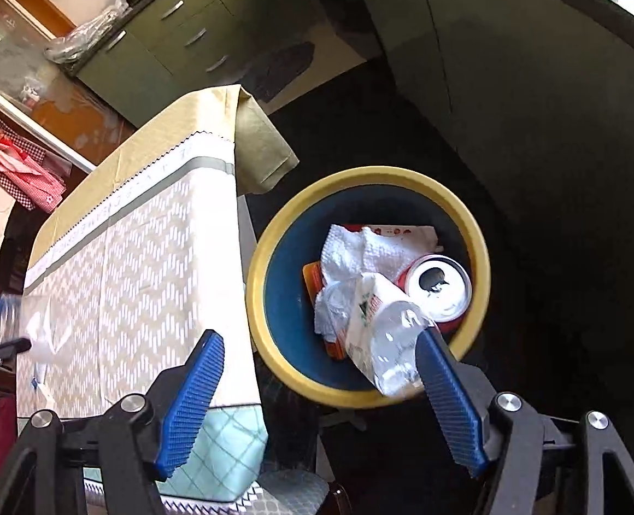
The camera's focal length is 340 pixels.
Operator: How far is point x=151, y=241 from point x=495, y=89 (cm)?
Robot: 60.5cm
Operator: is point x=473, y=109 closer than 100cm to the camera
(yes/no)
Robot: yes
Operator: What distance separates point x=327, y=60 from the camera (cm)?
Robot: 151.6cm
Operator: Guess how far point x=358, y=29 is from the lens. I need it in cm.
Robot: 109.7cm
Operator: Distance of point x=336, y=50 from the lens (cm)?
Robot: 152.7cm
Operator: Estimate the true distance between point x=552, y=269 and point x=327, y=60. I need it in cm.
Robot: 144.5cm
